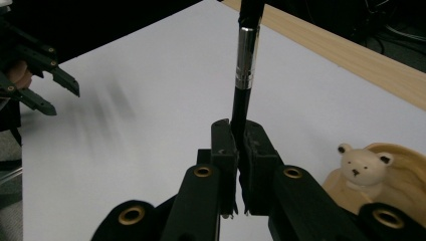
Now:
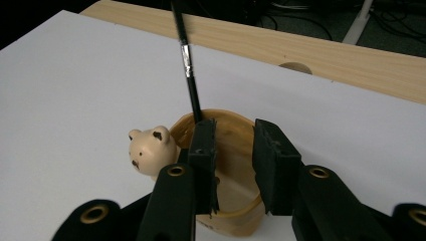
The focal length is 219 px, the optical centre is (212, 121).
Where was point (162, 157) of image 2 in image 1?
[381, 175]
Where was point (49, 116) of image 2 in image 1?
[200, 91]
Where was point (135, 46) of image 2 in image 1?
[278, 50]
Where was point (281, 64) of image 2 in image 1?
out of view
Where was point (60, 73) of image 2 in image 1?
[208, 55]
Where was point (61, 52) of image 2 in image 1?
[208, 36]
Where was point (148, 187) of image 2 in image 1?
hidden
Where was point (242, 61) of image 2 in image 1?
[391, 98]
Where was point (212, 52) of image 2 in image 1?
[358, 79]
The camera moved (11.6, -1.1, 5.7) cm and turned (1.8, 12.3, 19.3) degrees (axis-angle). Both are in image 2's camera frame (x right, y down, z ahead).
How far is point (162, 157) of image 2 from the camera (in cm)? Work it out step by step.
Match in image 1: (381, 175)
Lens distortion: small
Corrected for the turn = (381, 175) rotated by (-1.8, -12.3, -19.3) degrees = (325, 130)
Shift in x = 325 - 162 = 163 px
Pixels from centre = 325 - 212 = 113 px
Depth = (focal length * move right - pixels from centre * move ahead) / shift = (219 * 11.6 - 113 * 5.7) / 163 = (2540.4 - 644.1) / 163 = 1896.3 / 163 = 11.6 cm
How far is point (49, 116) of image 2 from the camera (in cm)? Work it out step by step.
Match in image 1: (200, 91)
Lens distortion: small
Corrected for the turn = (200, 91) rotated by (-1.8, -12.3, -19.3) degrees = (144, 111)
Shift in x = 144 - 49 = 95 px
Pixels from centre = 144 - 212 = -68 px
Depth = (focal length * move right - pixels from centre * move ahead) / shift = (219 * 11.6 - (-68) * 5.7) / 95 = (2540.4 - (-387.6)) / 95 = 2928 / 95 = 30.8 cm
